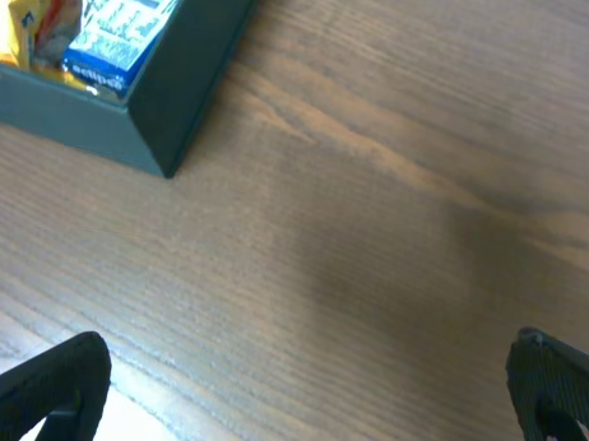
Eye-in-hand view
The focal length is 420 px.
Taking max over x of the image's centre point and the white barcode packet at (106,54), which would be picked, the centre or the object? Answer in JSON. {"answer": "the centre"}
From the camera's view, does the white barcode packet at (106,54) add to the count of things on the gripper's left side? Answer in JSON. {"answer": "yes"}
